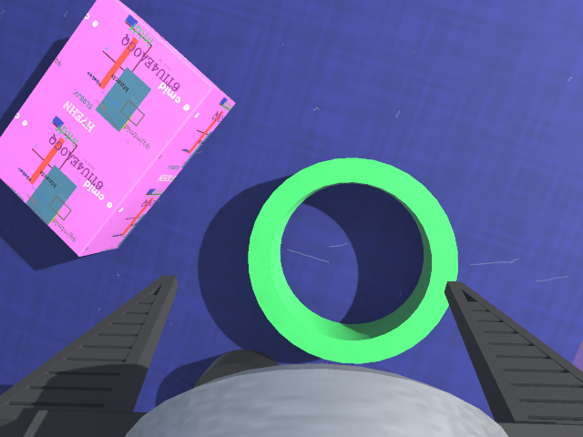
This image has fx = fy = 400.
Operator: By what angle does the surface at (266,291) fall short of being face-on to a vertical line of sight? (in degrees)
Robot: 0°
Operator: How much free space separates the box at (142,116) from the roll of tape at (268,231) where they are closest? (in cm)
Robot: 5.2 centimeters
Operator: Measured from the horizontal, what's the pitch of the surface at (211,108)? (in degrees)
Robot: 90°
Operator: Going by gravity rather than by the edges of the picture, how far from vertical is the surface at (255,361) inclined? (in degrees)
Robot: 0°
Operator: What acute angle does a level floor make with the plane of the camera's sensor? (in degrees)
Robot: 10°
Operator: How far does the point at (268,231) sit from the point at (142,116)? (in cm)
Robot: 8.2 centimeters
